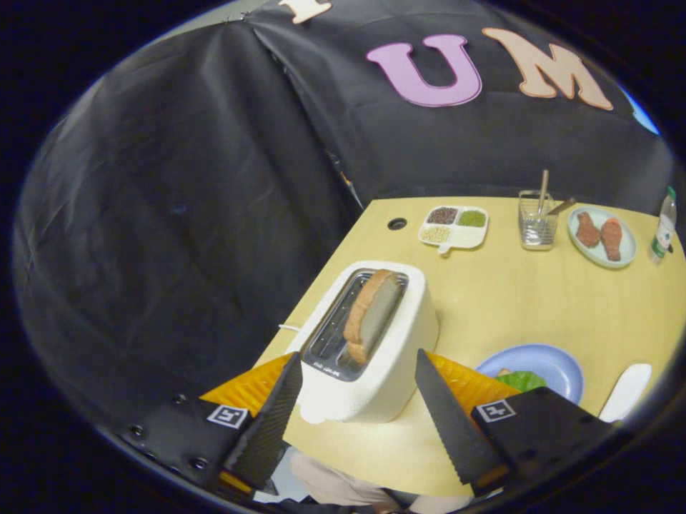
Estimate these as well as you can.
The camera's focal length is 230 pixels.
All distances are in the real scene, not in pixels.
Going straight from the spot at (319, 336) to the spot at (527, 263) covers 43 centimetres.
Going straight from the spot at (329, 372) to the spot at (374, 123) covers 80 centimetres.
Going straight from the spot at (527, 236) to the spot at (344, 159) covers 66 centimetres.
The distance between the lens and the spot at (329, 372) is 21 centimetres.
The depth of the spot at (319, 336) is 25 centimetres.
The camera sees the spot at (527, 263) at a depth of 37 centimetres.
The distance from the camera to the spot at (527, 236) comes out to 37 centimetres.
